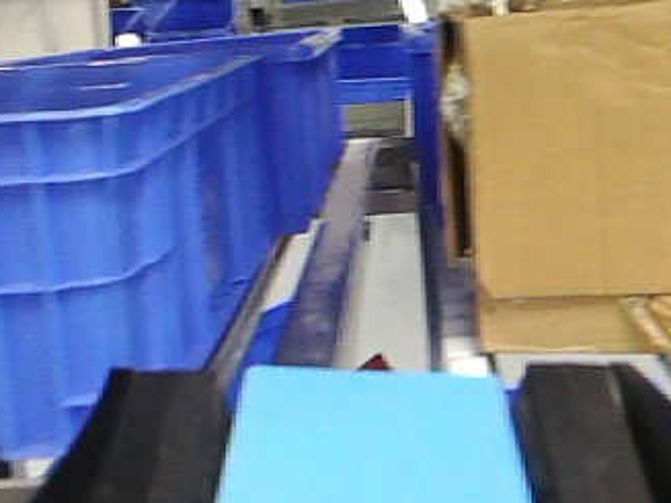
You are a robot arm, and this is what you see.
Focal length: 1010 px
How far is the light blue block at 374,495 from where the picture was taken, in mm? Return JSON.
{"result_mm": 91}
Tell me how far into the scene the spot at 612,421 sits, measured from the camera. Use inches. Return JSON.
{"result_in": 3.9}
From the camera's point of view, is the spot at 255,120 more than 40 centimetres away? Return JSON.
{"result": true}
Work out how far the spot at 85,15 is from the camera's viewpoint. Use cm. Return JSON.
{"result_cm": 223.7}
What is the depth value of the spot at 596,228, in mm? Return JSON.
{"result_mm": 525}
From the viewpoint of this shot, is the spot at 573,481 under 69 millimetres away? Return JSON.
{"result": false}
